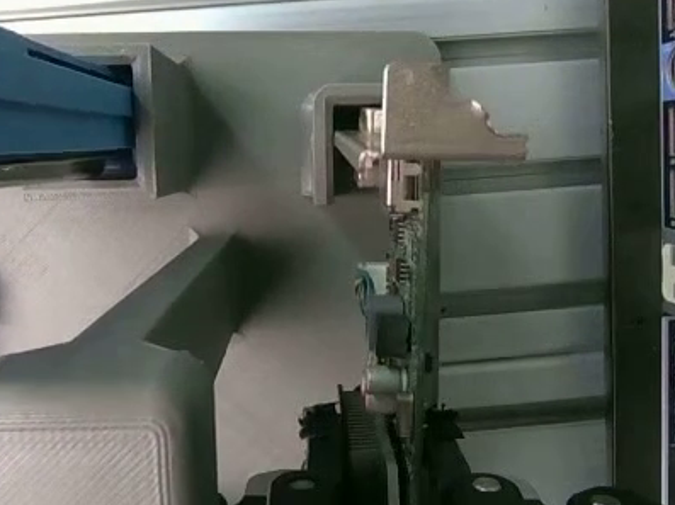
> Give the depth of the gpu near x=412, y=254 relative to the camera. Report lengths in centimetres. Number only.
14.1
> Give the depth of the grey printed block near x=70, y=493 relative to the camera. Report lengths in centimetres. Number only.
7.1
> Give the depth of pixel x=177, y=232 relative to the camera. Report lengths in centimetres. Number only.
20.8
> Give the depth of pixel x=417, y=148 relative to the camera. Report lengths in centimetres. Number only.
8.9
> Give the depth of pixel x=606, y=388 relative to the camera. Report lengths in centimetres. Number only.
21.5
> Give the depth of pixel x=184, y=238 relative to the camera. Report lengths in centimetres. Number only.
20.9
